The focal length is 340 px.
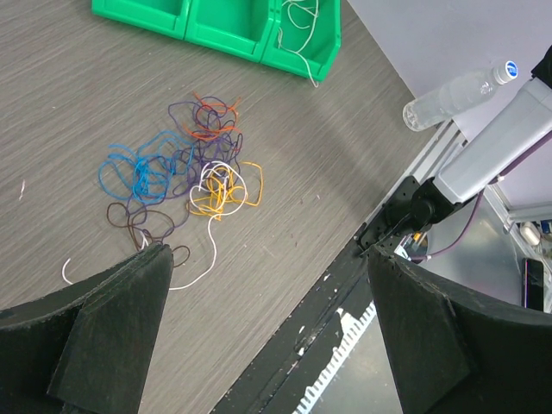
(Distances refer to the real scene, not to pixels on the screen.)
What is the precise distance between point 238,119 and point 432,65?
1.428 ft

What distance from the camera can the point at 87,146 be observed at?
441 millimetres

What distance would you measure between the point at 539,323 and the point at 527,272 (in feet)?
3.03

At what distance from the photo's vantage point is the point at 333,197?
601 mm

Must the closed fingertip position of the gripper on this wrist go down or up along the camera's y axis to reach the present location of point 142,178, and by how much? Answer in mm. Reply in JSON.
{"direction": "up", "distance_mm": 59}

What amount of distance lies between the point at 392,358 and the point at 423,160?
0.68 metres

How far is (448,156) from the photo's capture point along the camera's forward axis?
755 millimetres

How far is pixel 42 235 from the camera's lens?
0.41 meters

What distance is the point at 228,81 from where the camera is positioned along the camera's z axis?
0.54 m

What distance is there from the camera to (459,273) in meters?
0.71

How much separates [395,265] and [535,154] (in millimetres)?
778

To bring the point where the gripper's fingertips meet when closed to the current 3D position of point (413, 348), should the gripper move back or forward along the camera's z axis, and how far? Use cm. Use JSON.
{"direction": "back", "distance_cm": 4.8}

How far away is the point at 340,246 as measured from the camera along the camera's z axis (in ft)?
1.94

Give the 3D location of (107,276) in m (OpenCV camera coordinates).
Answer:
(-0.051, 0.020, 0.101)

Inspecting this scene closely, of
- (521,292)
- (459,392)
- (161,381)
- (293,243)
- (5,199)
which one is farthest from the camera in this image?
(521,292)

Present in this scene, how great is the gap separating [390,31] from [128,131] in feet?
1.83

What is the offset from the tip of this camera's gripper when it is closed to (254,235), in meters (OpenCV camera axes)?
(-0.031, 0.024, 0.376)

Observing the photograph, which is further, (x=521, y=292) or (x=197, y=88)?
(x=521, y=292)

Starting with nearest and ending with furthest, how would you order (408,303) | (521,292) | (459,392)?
(459,392)
(408,303)
(521,292)

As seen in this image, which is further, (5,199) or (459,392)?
(5,199)

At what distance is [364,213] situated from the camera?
626 mm

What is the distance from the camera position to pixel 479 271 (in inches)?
28.98

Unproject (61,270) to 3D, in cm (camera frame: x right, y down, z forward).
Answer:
(-26.2, 7.5, 40.8)

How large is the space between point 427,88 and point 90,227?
689mm

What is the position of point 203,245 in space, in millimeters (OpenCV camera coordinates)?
(-105, 53, 489)

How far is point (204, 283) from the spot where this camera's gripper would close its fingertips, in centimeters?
35.7

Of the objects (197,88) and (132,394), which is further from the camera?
(197,88)
